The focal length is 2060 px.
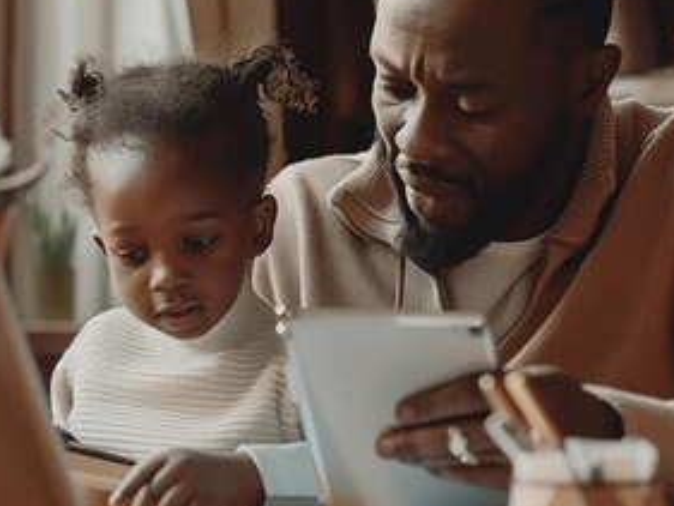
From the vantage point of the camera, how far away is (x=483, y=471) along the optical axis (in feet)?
3.71

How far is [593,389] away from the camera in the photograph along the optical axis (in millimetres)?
1173

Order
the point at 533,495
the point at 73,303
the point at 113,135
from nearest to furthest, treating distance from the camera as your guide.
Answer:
the point at 533,495 → the point at 113,135 → the point at 73,303

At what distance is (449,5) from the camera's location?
154 cm

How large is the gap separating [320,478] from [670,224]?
51cm

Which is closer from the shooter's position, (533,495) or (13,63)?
(533,495)

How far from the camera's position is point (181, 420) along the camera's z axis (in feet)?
4.76

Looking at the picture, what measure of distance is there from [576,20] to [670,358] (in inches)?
10.8

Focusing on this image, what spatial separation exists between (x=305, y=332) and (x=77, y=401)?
0.44 m

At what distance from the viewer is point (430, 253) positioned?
162cm

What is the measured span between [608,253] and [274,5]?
223 cm

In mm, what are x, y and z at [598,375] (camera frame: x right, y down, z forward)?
(199, 93, 1574)

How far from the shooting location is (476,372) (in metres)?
1.07

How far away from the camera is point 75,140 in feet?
5.24

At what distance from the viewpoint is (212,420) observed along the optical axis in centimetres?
144

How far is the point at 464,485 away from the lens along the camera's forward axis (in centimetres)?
116

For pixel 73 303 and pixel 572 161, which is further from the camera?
pixel 73 303

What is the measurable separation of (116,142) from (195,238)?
3.9 inches

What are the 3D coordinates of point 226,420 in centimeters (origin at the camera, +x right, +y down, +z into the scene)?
(-8, 12, 143)

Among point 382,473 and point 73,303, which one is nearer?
point 382,473

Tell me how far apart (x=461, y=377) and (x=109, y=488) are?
28 cm

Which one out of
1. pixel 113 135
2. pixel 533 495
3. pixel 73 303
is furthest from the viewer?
pixel 73 303

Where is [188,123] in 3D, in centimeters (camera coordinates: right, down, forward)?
(-11, -10, 152)
